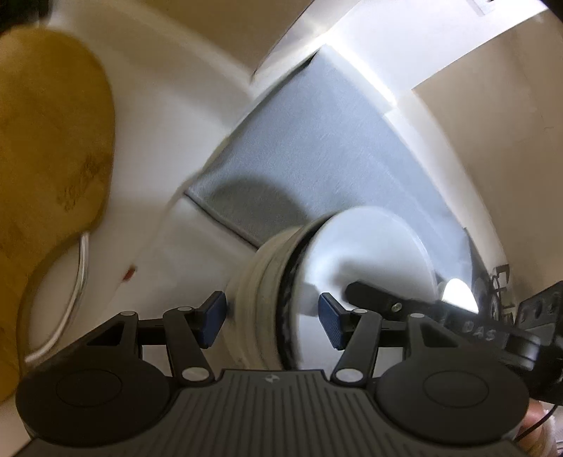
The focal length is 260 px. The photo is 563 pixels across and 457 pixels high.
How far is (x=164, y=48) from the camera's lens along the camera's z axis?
0.513 ft

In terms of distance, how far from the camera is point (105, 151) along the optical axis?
0.138 metres

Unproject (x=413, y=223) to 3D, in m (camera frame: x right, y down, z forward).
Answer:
(0.188, -0.019, 0.325)

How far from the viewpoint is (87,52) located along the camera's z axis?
0.441ft

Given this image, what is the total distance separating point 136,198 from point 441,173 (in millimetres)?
569

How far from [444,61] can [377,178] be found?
0.210 meters

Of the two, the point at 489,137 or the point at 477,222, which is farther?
the point at 477,222

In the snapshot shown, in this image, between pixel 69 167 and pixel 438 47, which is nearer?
pixel 69 167

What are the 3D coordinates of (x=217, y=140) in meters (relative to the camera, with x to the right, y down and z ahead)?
(-0.044, -0.076, 0.196)

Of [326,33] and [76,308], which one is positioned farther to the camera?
[326,33]

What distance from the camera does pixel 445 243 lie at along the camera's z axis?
0.380 m

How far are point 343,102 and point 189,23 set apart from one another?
0.221 m

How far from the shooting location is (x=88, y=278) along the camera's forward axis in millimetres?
130

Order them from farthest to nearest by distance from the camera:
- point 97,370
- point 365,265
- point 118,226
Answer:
1. point 365,265
2. point 118,226
3. point 97,370

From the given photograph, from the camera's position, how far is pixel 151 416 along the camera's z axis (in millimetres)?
44

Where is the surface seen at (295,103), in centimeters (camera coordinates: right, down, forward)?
(2.1, -13.7, 24.8)

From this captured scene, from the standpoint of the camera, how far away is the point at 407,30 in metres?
0.238

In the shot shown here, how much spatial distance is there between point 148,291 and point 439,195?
489 millimetres

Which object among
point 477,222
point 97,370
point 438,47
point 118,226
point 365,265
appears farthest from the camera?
point 477,222

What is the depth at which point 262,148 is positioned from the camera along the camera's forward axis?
21.2 cm

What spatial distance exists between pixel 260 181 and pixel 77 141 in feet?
0.455

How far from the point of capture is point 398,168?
34.4cm

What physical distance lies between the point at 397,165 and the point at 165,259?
0.329 metres
